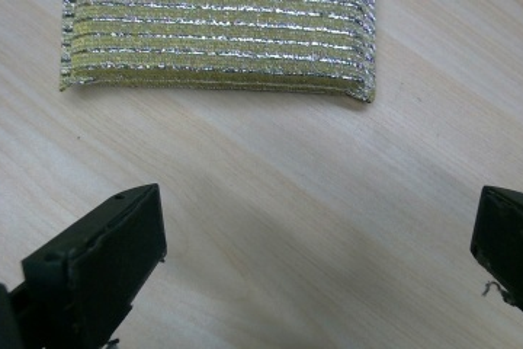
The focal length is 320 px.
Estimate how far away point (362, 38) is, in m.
0.138
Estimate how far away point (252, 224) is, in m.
0.130
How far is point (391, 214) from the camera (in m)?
0.134
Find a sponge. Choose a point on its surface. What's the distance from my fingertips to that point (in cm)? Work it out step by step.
Where the fingertips would meet: pixel (313, 192), depth ≈ 11.2 cm
Sponge: pixel (221, 45), depth ≈ 13.0 cm
Forward = object depth - fingertip depth = 13.0 - 11.2 = 1.8 cm
Right of the fingertips ≈ -3.7 cm
Down from the fingertips ≈ -6.0 cm
Distance = √(forward² + right² + down²) = √(1.8² + (-3.7)² + (-6.0)²) = 7.3 cm
